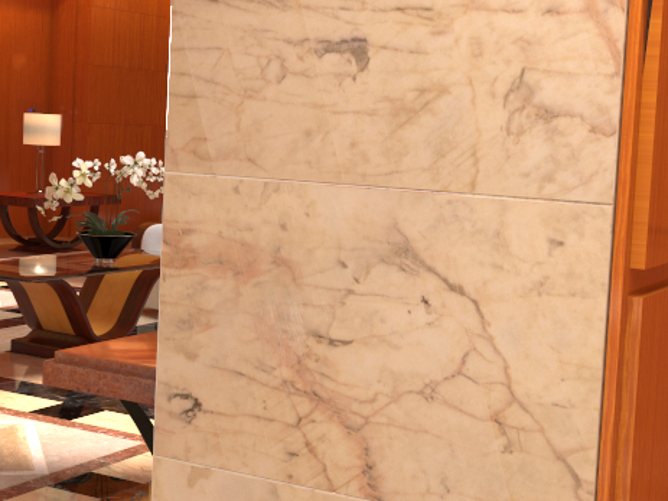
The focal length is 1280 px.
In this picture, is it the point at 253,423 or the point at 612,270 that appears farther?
the point at 253,423

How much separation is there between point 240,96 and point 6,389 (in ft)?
12.5

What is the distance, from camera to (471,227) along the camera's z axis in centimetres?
232

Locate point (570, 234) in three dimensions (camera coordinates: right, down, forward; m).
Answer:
(0.41, -0.03, 2.24)

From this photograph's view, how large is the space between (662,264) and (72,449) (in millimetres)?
3103

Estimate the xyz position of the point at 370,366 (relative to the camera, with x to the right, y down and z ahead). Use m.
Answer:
(0.07, 0.22, 2.44)

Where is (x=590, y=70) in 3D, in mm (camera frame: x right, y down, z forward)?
(440, -310, 2203)

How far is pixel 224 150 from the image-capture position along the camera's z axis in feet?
8.41

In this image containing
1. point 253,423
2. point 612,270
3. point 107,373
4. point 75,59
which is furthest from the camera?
point 75,59

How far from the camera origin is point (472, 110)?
2309mm

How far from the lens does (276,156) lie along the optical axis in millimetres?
2507

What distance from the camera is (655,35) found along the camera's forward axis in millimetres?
2194

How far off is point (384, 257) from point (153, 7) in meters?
11.9

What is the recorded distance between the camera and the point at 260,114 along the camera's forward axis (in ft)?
8.26

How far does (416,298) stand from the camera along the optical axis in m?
2.39

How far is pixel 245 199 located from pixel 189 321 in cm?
29

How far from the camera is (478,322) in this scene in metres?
2.33

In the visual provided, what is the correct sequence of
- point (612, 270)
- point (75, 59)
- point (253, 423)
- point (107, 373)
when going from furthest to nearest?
point (75, 59) > point (107, 373) > point (253, 423) > point (612, 270)

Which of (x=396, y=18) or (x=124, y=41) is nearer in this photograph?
(x=396, y=18)

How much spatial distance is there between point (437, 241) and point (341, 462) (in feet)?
1.57

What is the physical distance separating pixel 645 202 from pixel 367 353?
0.59 meters

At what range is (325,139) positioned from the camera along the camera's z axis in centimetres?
245

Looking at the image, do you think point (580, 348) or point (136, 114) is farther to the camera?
point (136, 114)
